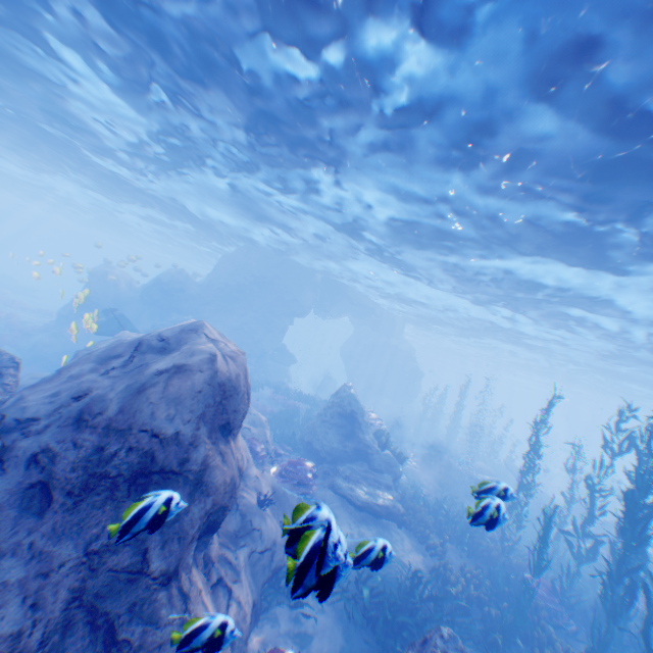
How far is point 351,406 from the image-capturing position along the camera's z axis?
50.7 ft

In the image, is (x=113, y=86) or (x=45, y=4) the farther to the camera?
(x=113, y=86)

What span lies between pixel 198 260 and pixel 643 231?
5181 cm

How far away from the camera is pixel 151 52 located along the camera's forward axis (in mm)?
9781

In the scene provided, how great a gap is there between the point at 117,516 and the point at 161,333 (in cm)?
358

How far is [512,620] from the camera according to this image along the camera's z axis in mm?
8859

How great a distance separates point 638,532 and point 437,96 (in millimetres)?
11680

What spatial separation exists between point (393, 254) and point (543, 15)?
45.8ft

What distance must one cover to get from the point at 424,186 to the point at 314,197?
18.9 feet

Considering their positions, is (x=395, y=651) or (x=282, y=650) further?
(x=395, y=651)

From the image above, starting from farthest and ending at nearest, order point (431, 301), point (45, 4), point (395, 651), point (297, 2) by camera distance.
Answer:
point (431, 301)
point (45, 4)
point (395, 651)
point (297, 2)

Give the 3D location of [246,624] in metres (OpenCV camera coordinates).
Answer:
(-1.58, 5.88, 6.43)

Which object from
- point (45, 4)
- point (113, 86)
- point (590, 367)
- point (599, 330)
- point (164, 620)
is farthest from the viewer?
point (590, 367)

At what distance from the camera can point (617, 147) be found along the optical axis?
25.1 feet

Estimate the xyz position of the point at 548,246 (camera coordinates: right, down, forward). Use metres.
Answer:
(8.74, -3.15, 12.86)

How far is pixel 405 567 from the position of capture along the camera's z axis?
10.3 metres

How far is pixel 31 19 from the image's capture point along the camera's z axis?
33.3 ft

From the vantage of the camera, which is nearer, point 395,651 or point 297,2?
point 297,2

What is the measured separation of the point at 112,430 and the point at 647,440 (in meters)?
11.8

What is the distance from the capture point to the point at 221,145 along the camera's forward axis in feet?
45.2

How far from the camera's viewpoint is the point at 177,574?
4750mm

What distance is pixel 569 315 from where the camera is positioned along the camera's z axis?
19.6 meters

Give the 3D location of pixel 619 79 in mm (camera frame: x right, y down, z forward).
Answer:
(5591, -4716, 6223)
